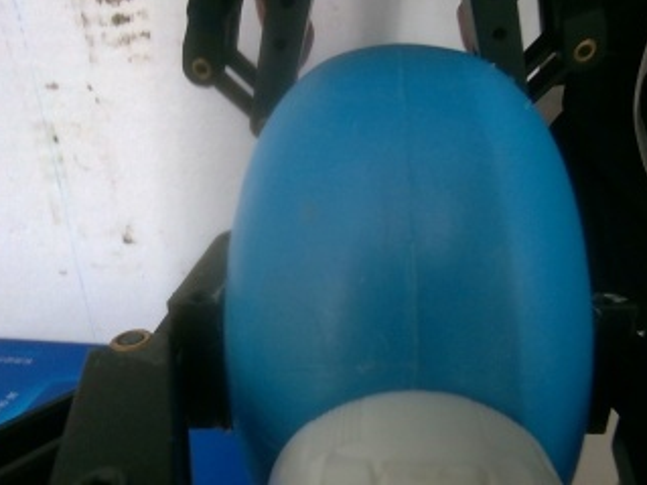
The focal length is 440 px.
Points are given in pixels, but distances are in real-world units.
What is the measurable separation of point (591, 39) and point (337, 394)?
102 mm

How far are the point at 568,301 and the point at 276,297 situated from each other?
46mm

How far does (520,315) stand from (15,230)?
342 millimetres

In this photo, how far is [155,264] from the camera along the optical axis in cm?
30.7

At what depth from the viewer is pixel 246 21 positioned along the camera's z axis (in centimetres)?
24.7

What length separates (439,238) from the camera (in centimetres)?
6.6

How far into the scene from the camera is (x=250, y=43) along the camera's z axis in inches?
9.88

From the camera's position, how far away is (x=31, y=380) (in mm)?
291

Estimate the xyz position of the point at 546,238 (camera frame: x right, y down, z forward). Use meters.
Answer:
(0.035, -0.001, 0.068)

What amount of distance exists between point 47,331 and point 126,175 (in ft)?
0.473

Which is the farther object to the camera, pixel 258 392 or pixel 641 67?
pixel 641 67

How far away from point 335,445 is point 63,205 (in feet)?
0.993

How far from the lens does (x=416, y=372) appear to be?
6.4 cm

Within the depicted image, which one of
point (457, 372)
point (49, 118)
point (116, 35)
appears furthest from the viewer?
point (49, 118)

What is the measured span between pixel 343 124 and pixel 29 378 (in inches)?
12.35

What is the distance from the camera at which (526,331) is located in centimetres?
6.4

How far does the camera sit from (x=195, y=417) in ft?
0.271

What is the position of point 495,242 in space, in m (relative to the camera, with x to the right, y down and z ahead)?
(0.026, 0.000, 0.065)

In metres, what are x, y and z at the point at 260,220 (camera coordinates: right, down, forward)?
(-0.010, -0.004, 0.074)

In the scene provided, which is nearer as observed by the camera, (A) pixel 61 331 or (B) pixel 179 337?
(B) pixel 179 337

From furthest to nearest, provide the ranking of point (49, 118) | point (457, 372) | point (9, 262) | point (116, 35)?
point (9, 262) > point (49, 118) > point (116, 35) > point (457, 372)

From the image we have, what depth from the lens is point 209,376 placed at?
0.269 ft

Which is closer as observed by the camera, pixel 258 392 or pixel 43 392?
pixel 258 392
